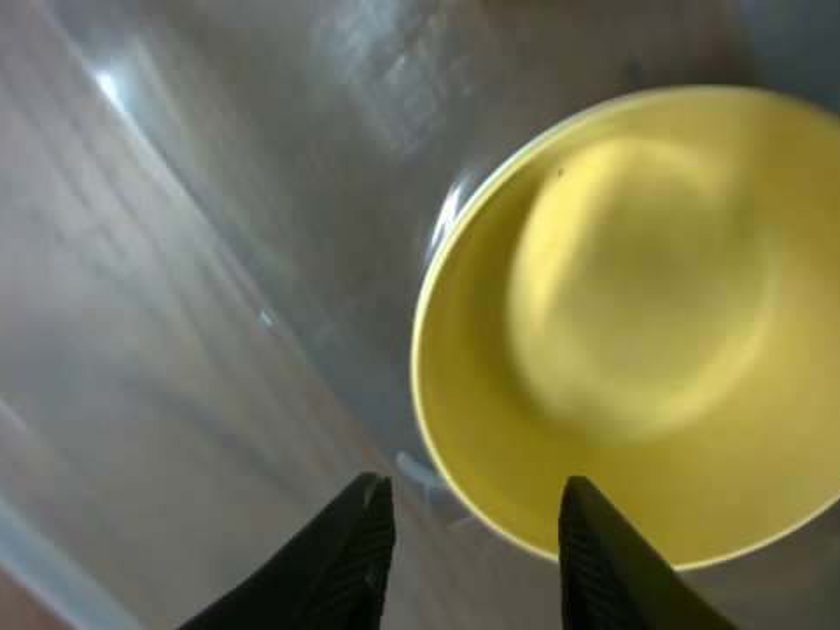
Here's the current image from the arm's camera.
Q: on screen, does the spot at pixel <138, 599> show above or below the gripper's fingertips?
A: Below.
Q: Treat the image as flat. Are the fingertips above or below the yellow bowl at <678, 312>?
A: Below.
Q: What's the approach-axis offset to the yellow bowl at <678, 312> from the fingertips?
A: ~9.0 centimeters.
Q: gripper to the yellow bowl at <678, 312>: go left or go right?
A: Right.
